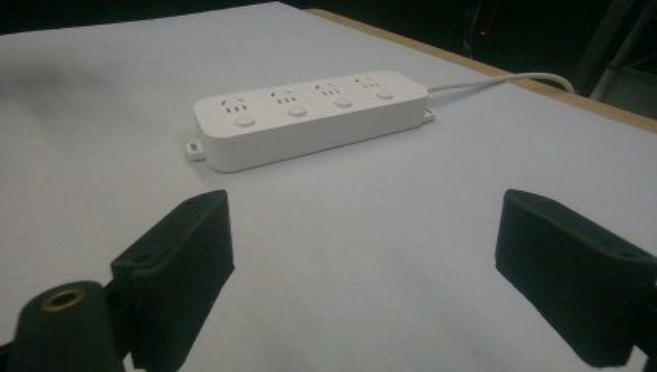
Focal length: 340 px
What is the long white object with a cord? It's a power strip.
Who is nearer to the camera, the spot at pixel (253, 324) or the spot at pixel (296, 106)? spot at pixel (253, 324)
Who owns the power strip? The photo doesn't show who owns it, so I can't tell.
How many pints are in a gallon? There are 8 pints in a gallon.
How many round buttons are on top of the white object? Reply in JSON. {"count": 4}
